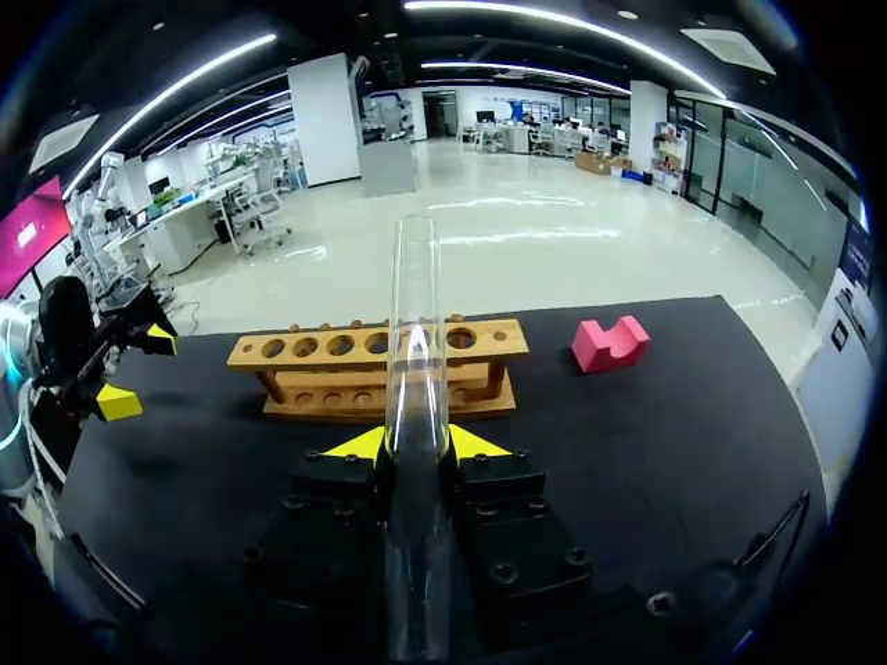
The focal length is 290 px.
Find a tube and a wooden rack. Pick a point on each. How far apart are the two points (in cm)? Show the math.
Tube: pixel (417, 428), depth ≈ 9.8 cm
Wooden rack: pixel (322, 366), depth ≈ 20.0 cm
Offset across the image ≈ 7.2 cm
Depth offset = 20.0 − 9.8 = 10.2 cm
Straight-line distance = √(offset across the image² + depth offset²) = √(7.2² + 10.2²) = 12.5 cm
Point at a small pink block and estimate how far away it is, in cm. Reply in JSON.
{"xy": [602, 349], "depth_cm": 25.0}
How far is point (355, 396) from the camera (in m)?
0.259
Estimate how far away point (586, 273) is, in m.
1.914
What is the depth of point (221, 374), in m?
0.300
